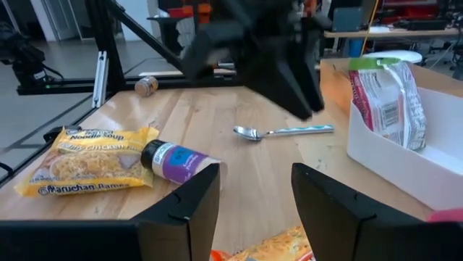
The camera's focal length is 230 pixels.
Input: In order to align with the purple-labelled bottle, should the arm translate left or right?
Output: left
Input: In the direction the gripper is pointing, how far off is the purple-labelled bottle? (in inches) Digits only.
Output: 6.1
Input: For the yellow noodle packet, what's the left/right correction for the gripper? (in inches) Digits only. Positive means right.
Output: -7.6
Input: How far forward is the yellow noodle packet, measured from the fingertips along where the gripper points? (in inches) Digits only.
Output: 6.3
